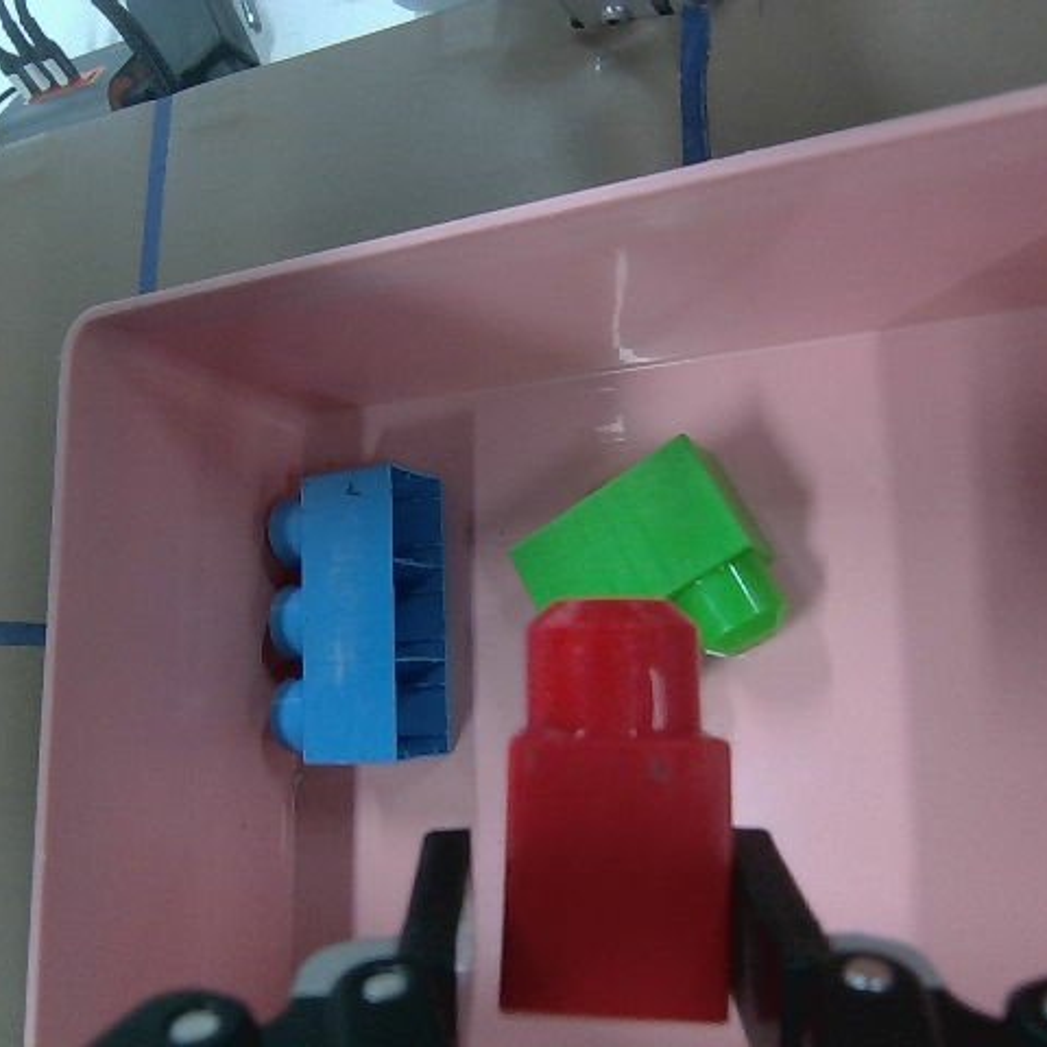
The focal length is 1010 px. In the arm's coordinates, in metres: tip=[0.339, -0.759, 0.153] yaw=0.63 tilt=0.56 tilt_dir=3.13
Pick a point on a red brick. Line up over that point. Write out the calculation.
Red brick: at (614, 805)
Spot straight below the gripper: (593, 888)
Error right in the image ≈ 0.011 m
Error up in the image ≈ 0.014 m
Image right, in the arm's axes = (cos(yaw), sin(yaw)) = (cos(0.63), sin(0.63)) = (0.808, 0.589)
Image up, in the arm's axes = (-sin(yaw), cos(yaw)) = (-0.589, 0.808)
Move = error right × image right + error up × image up = 0.011 × (0.808, 0.589) + 0.014 × (-0.589, 0.808) = (0.001, 0.018) m
Goal = tip + move = (0.339, -0.759) + (0.001, 0.018) = (0.340, -0.741) m
Length of the move = √(0.001² + 0.018²) = 0.018 m
Lined up to begin with (within 0.02 m)? 0.018 < 0.02, so yes
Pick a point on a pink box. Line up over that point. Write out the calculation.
Pink box: at (867, 241)
Spot straight below the gripper: (593, 888)
Error right in the image ≈ 0.041 m
Error up in the image ≈ 0.139 m
Image right, in the arm's axes = (cos(yaw), sin(yaw)) = (cos(0.63), sin(0.63)) = (0.808, 0.589)
Image up, in the arm's axes = (-sin(yaw), cos(yaw)) = (-0.589, 0.808)
Move = error right × image right + error up × image up = 0.041 × (0.808, 0.589) + 0.139 × (-0.589, 0.808) = (-0.049, 0.136) m
Goal = tip + move = (0.339, -0.759) + (-0.049, 0.136) = (0.290, -0.623) m
Length of the move = √((-0.049)² + 0.136²) = 0.145 m
Lined up to begin with (within 0.02 m)? 0.145 ≥ 0.02, so no
